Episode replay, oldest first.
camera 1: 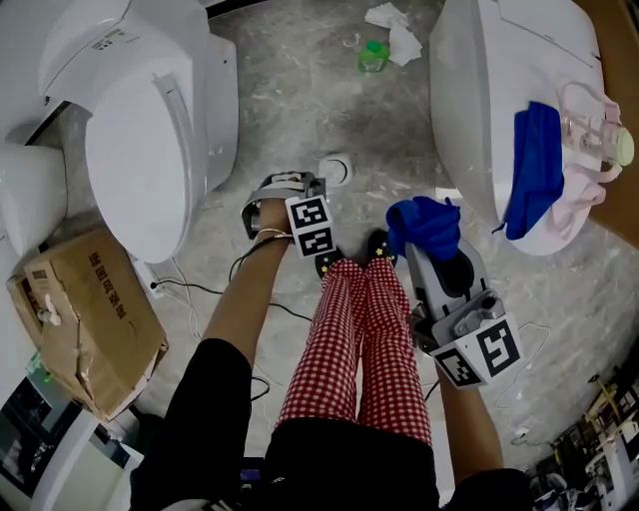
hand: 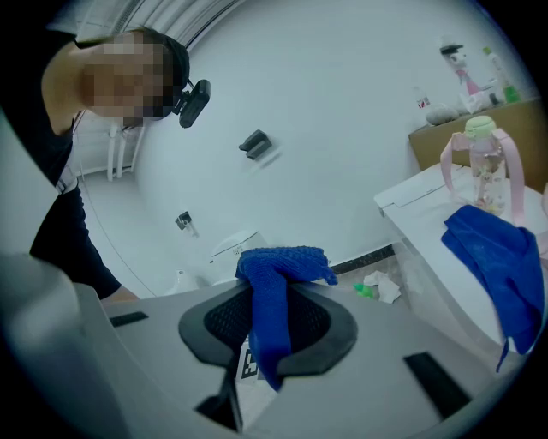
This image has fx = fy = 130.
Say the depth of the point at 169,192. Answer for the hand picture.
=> Approximately 52.5 in.
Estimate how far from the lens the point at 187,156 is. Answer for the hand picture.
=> Approximately 41.6 in.
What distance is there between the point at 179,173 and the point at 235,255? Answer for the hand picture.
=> Approximately 43.2 in.
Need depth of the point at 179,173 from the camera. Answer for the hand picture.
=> Approximately 45.9 in.
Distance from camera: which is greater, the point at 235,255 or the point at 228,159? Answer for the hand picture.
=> The point at 228,159.
